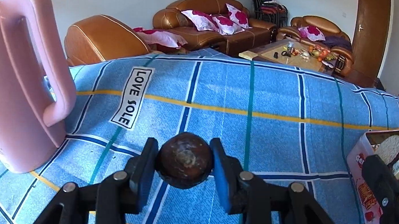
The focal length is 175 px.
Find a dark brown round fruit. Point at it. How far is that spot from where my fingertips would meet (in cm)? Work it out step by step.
Where the fingertips would meet: pixel (183, 144), depth ≈ 13.1 cm
Dark brown round fruit: pixel (185, 163), depth ≈ 9.9 cm
Ahead = object depth - fingertip depth = 9.9 - 13.1 = -3.2 cm
Right of the fingertips ≈ 0.2 cm
Down from the fingertips ≈ 0.3 cm
Straight-line distance = √(ahead² + right² + down²) = √((-3.2)² + 0.2² + 0.3²) = 3.2 cm
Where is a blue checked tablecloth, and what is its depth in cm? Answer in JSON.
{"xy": [216, 89], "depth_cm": 22.4}
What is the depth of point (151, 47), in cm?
116.9
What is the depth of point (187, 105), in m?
0.218
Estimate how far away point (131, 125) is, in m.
0.212
